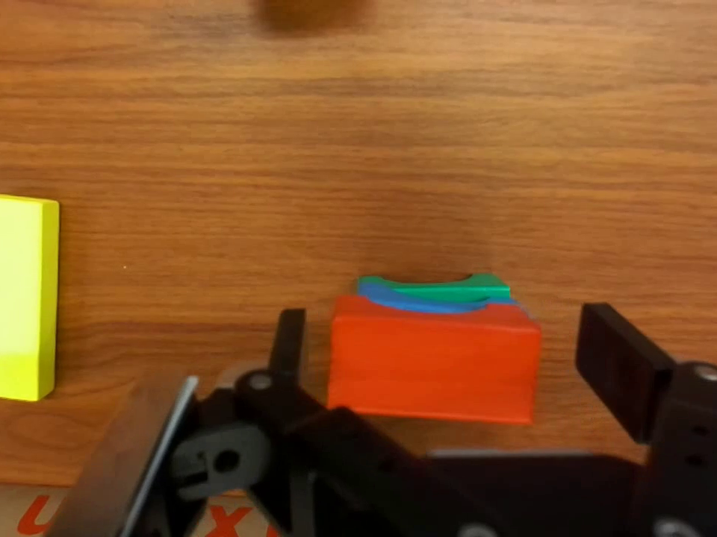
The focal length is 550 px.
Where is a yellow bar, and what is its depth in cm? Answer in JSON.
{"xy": [16, 221], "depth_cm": 23.4}
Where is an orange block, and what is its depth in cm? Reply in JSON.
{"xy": [422, 364], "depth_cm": 17.4}
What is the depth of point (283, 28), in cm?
23.4
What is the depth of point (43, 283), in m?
0.242
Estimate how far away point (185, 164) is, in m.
0.246
